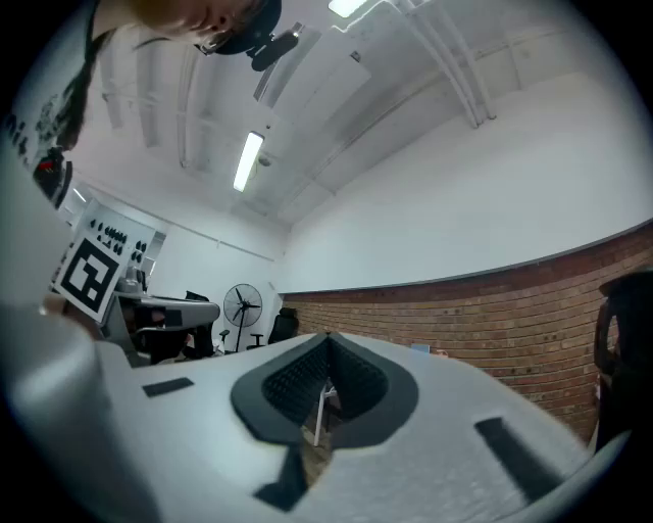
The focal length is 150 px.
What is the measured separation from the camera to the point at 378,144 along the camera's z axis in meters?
1.615

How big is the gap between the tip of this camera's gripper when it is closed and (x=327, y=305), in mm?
1966

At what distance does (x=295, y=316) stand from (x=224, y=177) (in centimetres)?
298.0

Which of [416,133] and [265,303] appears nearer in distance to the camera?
[416,133]

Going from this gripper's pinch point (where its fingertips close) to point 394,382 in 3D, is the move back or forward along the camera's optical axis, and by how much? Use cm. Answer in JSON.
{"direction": "back", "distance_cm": 5.4}

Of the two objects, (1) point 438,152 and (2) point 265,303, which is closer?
(1) point 438,152

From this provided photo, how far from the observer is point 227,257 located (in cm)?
275.7

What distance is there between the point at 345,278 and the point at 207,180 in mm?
3467

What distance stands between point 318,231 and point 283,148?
1.383m

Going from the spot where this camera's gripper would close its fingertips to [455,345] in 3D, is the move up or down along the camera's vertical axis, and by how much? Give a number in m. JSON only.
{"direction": "down", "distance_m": 0.535}

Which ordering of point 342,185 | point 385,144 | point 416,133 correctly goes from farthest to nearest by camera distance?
point 342,185 → point 385,144 → point 416,133

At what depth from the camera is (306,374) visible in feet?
0.263

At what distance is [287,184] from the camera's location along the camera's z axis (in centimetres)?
251.9

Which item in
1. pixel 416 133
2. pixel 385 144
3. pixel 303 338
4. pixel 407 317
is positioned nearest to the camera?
pixel 303 338

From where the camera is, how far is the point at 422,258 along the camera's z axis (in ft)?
3.520

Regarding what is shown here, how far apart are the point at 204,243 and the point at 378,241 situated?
3.099 metres

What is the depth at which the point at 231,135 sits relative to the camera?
1.710 m

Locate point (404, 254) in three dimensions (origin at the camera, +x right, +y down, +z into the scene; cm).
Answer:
(62.8, -2.9, 120.8)

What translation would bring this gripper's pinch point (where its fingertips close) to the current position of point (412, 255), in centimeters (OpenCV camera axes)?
(67.7, -7.3, 104.0)

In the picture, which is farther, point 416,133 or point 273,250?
point 273,250

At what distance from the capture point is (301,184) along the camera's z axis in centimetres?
247.8

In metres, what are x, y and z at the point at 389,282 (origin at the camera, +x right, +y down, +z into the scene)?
(0.508, 0.203, 1.245)

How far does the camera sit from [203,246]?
2.511 m

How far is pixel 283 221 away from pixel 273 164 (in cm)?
156.8

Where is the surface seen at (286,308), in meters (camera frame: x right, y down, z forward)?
(-0.739, 0.875, 2.543)

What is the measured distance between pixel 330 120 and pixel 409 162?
3.446 feet

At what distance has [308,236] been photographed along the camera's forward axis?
2799mm
